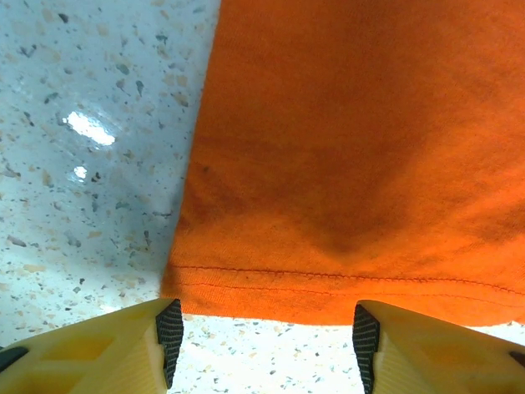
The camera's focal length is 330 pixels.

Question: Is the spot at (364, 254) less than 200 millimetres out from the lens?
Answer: yes

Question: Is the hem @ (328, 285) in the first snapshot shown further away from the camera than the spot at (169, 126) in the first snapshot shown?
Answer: yes

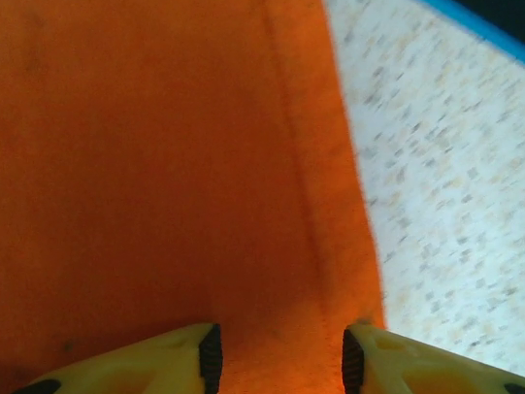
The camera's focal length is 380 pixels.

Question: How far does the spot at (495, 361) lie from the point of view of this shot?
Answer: 137 millimetres

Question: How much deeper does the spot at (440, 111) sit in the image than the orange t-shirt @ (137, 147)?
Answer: 42 millimetres

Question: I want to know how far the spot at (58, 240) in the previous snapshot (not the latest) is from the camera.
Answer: 93 millimetres

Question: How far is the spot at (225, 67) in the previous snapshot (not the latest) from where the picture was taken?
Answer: 79 millimetres

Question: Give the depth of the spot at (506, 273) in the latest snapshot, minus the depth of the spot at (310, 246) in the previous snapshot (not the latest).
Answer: 40 millimetres

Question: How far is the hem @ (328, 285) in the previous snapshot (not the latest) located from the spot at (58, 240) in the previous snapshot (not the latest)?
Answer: 85 millimetres

